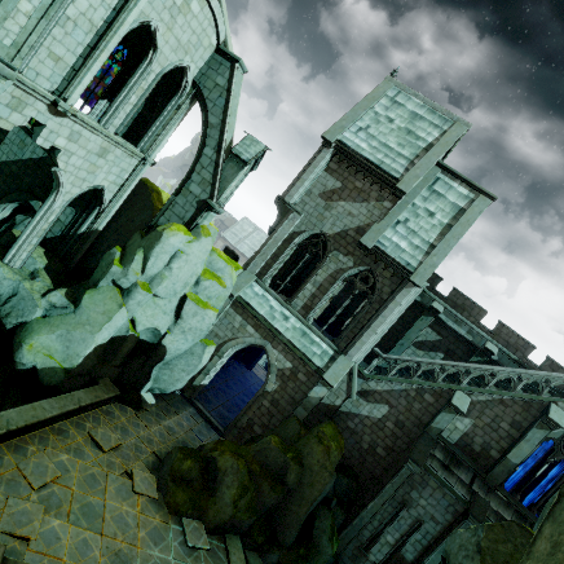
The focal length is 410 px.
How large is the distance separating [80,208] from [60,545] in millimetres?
14543

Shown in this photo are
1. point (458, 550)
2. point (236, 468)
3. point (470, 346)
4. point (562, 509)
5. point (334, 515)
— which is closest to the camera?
point (562, 509)

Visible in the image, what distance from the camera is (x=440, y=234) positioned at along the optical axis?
22.2 m

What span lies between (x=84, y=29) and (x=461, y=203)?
1960cm

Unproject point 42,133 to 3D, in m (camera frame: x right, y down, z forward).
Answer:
(-8.85, -5.47, 14.17)

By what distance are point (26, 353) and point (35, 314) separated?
5.63 feet

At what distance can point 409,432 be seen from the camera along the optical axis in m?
22.0

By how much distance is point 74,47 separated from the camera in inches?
518

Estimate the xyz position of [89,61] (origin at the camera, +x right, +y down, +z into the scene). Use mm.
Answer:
(-6733, -7746, 13440)

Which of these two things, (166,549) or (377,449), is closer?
(166,549)

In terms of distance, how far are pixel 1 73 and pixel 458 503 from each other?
23.4m

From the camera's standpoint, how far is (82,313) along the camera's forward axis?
16.7 metres

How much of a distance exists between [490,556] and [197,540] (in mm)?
10807

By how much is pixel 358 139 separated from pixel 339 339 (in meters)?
10.8

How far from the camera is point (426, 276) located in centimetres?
2112

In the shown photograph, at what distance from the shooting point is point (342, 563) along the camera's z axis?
21.3 meters

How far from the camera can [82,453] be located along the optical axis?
1460cm

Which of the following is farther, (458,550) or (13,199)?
(13,199)

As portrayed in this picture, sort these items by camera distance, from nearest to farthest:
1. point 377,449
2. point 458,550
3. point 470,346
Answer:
point 458,550 → point 377,449 → point 470,346

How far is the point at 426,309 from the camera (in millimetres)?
24211

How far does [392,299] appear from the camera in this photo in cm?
2153

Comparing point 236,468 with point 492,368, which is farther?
point 492,368

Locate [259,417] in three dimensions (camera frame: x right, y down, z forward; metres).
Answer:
(-1.27, 6.99, 22.22)
